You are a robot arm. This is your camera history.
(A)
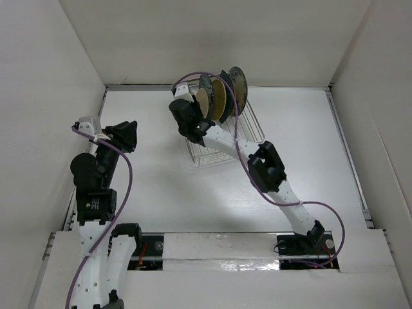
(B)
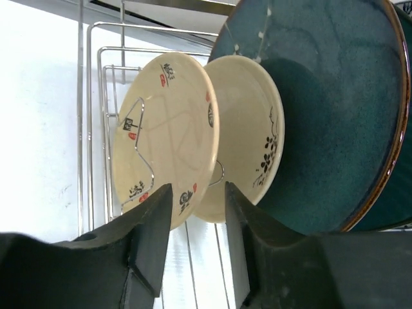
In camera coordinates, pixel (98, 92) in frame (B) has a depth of 12 in.
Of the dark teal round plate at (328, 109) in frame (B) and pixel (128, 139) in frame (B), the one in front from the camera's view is the dark teal round plate at (328, 109) in frame (B).
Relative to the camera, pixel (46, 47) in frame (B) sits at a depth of 12 in.
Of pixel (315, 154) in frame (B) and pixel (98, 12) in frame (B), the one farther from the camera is pixel (98, 12) in frame (B).
